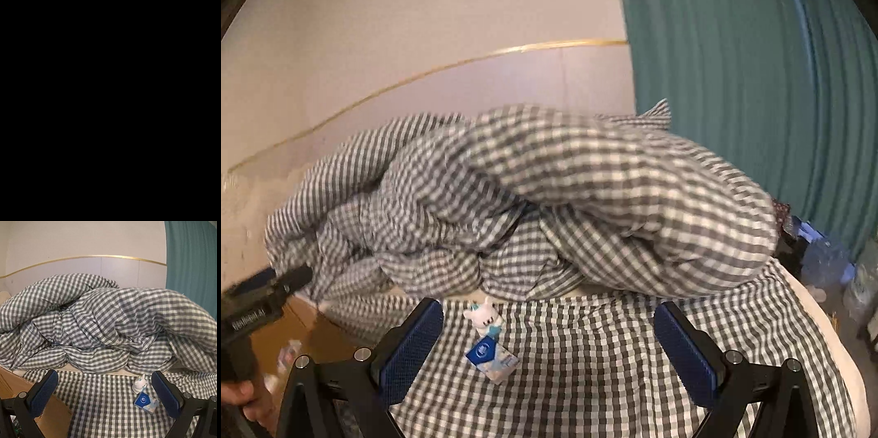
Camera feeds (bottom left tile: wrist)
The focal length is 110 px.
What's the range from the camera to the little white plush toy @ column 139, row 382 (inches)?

13.1 in

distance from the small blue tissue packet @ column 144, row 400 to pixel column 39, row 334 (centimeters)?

46.4 cm

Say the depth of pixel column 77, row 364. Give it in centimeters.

40.6 cm

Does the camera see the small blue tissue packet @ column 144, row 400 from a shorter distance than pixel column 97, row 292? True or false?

true

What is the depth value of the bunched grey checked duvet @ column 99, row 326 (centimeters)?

37.9 cm

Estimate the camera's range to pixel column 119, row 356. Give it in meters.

0.422 m

